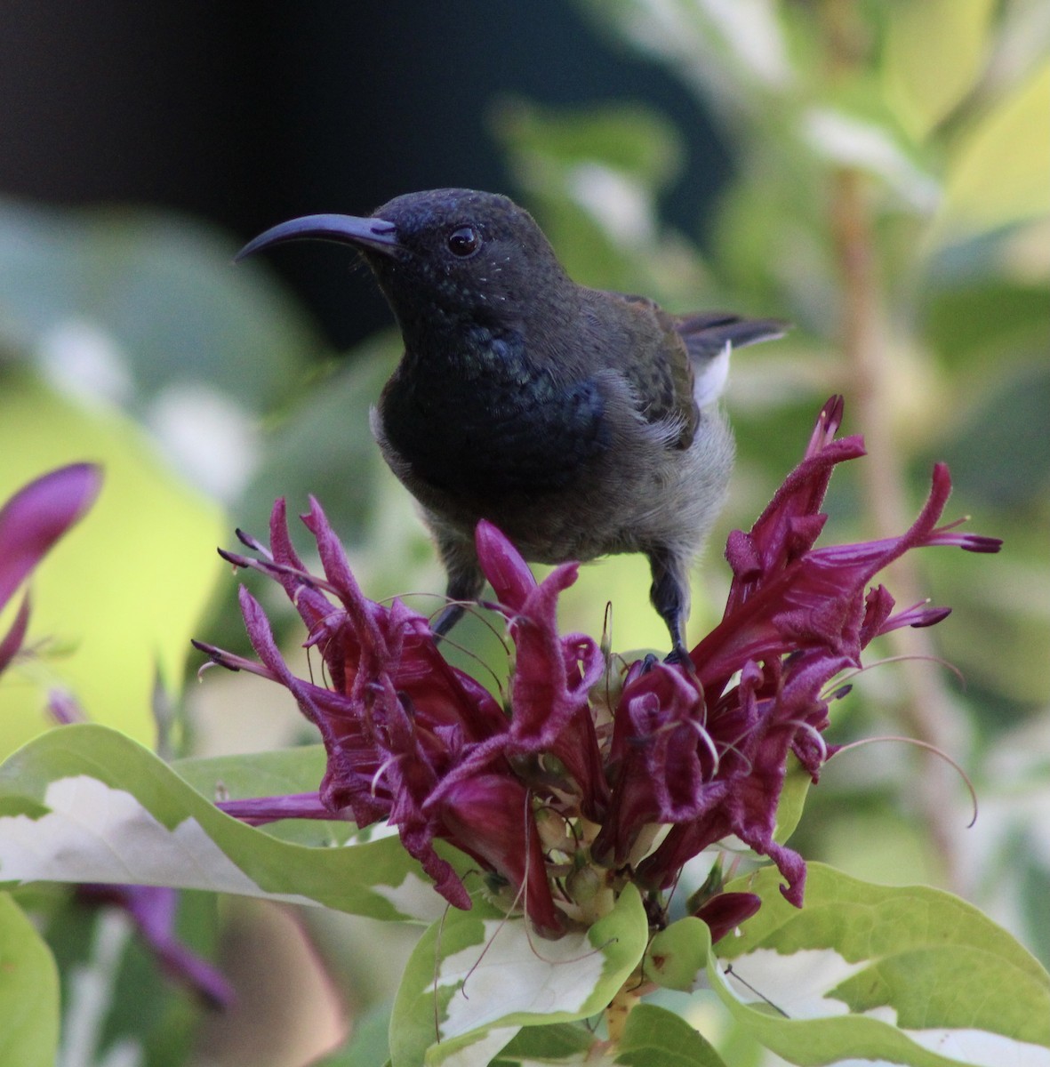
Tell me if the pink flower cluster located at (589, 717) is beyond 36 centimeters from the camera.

nope

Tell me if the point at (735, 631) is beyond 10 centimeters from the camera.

yep

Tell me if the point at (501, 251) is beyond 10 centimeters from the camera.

yep

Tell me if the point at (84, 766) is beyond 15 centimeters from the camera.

yep

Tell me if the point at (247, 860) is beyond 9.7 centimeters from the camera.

yep

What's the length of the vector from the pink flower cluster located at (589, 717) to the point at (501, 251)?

The segment joining the pink flower cluster located at (589, 717) and the point at (501, 251) has a length of 8.2 centimeters.

